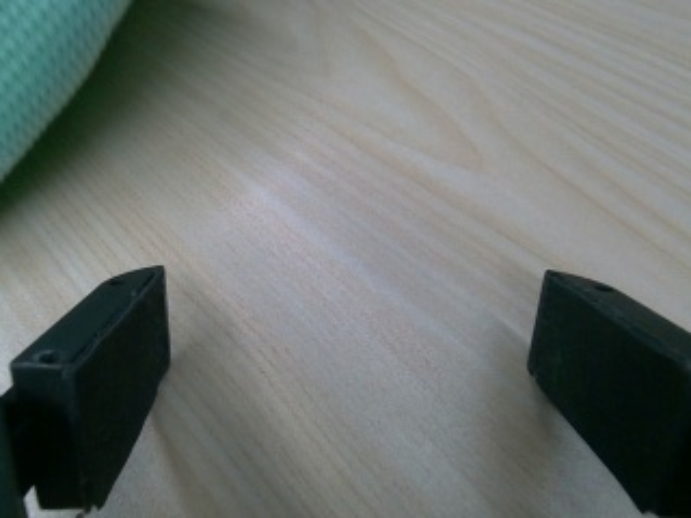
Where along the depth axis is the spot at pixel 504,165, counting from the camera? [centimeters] 13.6 cm.
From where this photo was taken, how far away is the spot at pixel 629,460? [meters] 0.068 m.
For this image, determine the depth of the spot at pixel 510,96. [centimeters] 14.9 cm.
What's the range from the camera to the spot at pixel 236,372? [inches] 4.0 in.
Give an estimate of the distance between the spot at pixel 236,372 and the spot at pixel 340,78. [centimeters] 9.7 cm.
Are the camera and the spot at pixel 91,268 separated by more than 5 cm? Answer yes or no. Yes.
